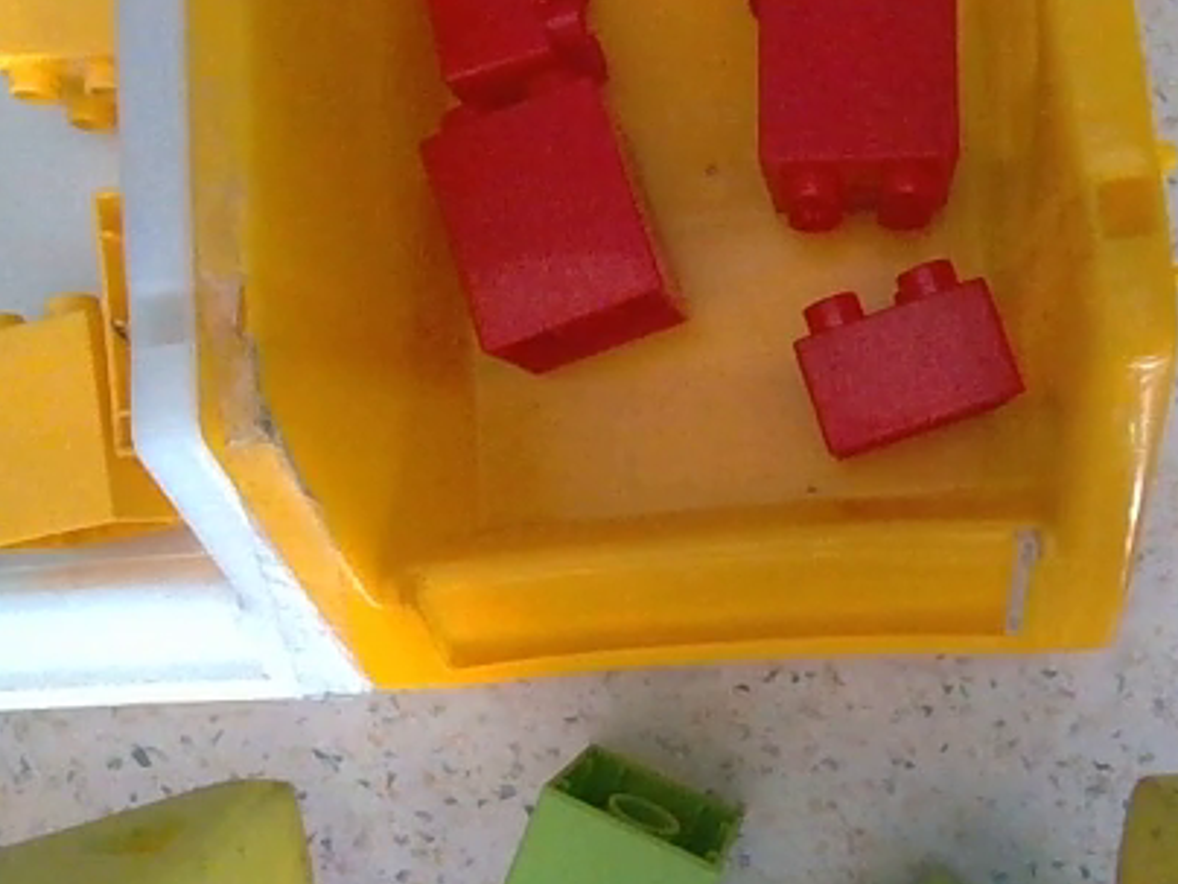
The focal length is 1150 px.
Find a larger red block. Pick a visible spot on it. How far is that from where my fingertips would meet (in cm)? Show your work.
Where the fingertips would meet: pixel (712, 838), depth ≈ 9.3 cm
Larger red block: pixel (532, 185), depth ≈ 18.6 cm
Ahead = object depth − fingertip depth = 18.6 − 9.3 = 9.3 cm
Right of the fingertips ≈ -2.8 cm
Down from the fingertips ≈ -7.2 cm
Total distance = √(ahead² + right² + down²) = √(9.3² + (-2.8)² + (-7.2)²) = 12.1 cm
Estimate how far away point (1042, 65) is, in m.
0.145
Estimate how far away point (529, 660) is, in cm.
18.2
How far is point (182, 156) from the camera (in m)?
0.149
